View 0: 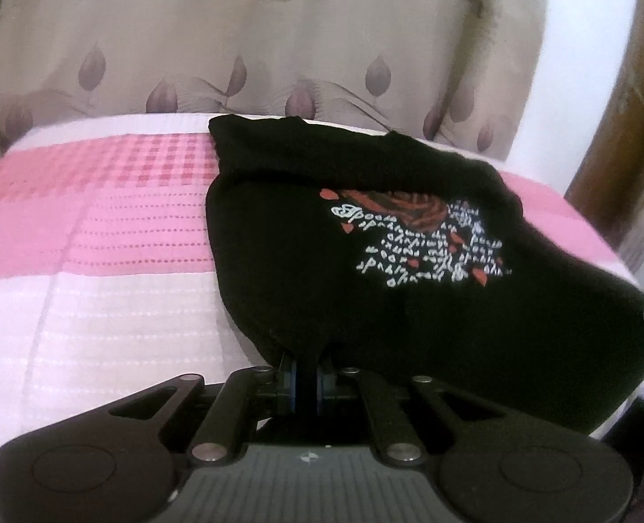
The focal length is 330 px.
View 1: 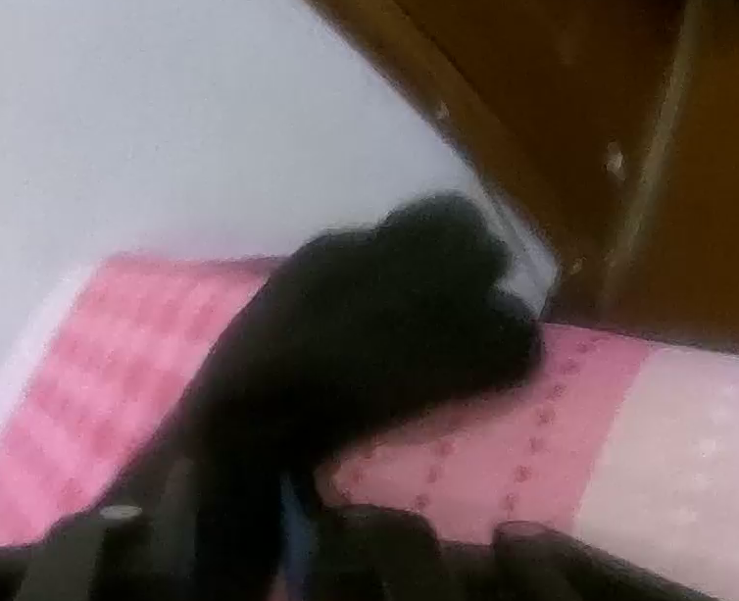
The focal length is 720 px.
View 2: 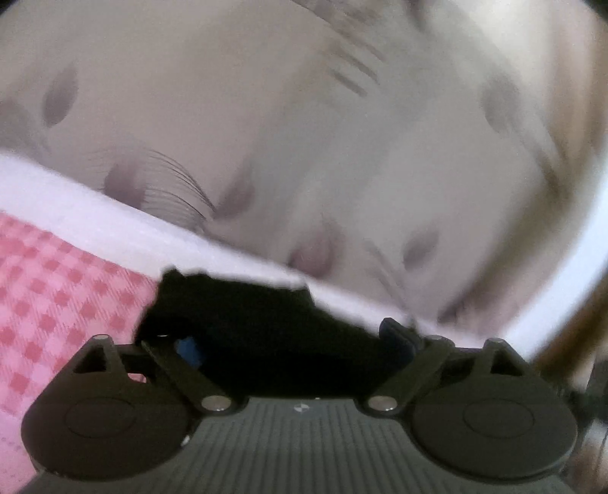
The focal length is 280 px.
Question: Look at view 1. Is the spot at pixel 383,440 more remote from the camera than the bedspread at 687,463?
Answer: yes

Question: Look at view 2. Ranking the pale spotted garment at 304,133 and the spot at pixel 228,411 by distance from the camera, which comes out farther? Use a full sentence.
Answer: Given the pale spotted garment at 304,133 and the spot at pixel 228,411, the farther one from the lens is the pale spotted garment at 304,133.

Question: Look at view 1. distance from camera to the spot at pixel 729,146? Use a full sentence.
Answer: The estimated depth of the spot at pixel 729,146 from the camera is 65.7 centimeters.

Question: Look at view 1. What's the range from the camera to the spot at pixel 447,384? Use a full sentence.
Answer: The spot at pixel 447,384 has a depth from the camera of 13.7 centimeters.

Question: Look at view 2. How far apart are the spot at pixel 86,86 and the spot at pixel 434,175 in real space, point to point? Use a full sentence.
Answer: Measured in 3D, the distance from the spot at pixel 86,86 to the spot at pixel 434,175 is 40.5 centimeters.

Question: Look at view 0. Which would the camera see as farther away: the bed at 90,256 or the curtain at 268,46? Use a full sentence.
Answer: Between the bed at 90,256 and the curtain at 268,46, the object deeper in the scene is the curtain.

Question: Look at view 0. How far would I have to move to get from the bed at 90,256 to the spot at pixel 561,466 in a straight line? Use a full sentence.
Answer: The straight-line distance between the bed at 90,256 and the spot at pixel 561,466 is 30.8 centimeters.

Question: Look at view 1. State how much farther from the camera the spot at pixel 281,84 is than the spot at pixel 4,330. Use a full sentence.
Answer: The depth of the spot at pixel 281,84 minus the depth of the spot at pixel 4,330 comes out to 10.0 centimeters.

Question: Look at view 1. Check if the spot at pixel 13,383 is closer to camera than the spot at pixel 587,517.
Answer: no

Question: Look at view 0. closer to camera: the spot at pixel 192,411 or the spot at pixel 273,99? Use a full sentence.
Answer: Of the spot at pixel 192,411 and the spot at pixel 273,99, the shallower in depth is the spot at pixel 192,411.

